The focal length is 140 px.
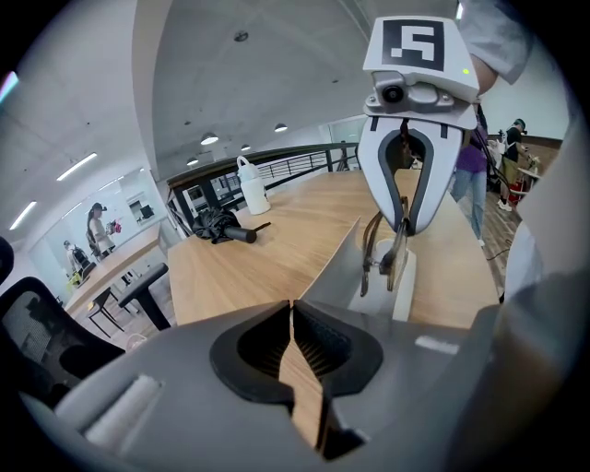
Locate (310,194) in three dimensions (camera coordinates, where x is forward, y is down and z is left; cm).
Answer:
(60.3, -16.9, -8.5)

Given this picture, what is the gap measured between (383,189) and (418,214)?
3.7cm

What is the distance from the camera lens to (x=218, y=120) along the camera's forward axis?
3753mm

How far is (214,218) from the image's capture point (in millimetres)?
371

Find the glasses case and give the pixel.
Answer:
(335, 266)

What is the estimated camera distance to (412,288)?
0.12 m

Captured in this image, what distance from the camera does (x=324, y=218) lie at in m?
0.36

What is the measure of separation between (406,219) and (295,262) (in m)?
0.18

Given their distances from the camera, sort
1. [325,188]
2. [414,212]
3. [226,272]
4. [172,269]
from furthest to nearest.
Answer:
[325,188]
[172,269]
[226,272]
[414,212]

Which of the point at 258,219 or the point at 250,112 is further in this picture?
the point at 250,112

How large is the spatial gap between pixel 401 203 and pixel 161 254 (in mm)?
1066

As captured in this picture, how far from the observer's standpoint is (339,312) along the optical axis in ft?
0.26

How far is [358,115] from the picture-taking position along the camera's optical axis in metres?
4.34

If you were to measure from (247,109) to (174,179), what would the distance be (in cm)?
534.6

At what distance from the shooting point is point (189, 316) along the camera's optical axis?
171 mm

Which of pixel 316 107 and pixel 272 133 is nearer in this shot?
pixel 316 107

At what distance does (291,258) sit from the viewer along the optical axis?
9.77 inches

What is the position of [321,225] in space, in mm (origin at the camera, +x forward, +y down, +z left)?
(331, -16, -73)
